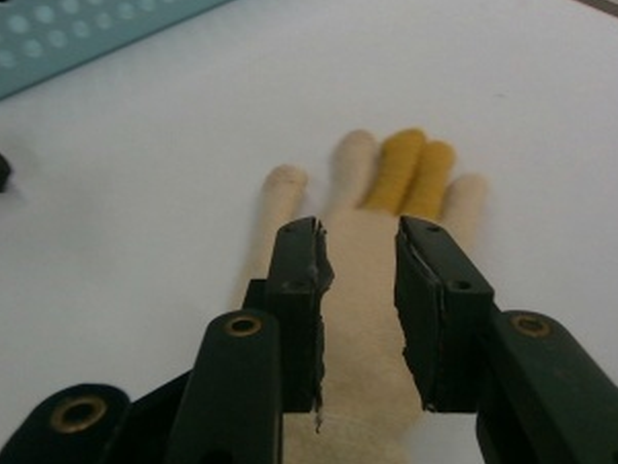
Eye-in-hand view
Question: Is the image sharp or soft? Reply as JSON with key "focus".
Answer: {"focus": "soft"}

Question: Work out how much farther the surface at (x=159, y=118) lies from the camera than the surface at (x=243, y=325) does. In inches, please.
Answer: 7 in

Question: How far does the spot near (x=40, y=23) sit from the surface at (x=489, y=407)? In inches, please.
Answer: 12 in

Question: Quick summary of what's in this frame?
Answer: A beige glove with two mustard-yellow fingers lies on a white surface beneath a black two-jaw gripper, with part of a light blue perforated object at the top left.

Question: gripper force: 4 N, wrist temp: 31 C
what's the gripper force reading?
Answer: 4 N

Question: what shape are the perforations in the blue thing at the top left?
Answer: Round dots

